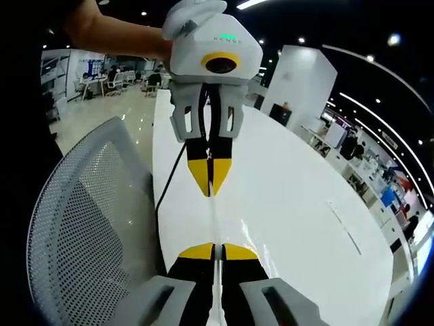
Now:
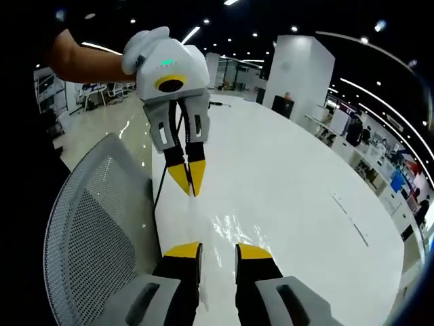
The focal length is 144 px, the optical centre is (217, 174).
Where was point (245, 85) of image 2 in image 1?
hidden
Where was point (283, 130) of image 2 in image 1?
[281, 138]
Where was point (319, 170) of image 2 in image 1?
[315, 179]
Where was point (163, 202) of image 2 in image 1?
[167, 199]
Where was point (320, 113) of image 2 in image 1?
[316, 125]
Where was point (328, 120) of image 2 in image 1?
[324, 132]
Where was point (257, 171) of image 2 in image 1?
[258, 175]
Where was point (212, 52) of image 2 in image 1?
hidden
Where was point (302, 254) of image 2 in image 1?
[302, 259]
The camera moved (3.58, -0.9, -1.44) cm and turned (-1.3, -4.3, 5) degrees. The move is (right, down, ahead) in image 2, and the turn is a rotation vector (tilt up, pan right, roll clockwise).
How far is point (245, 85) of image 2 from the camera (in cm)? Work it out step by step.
Same point in image 1: hidden, so can't triangulate
Depth by eye ≈ 475.6 cm
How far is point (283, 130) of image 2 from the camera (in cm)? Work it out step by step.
Same point in image 1: (281, 138)
Lens distortion: too large to triangulate
Depth by eye ≈ 89.0 cm
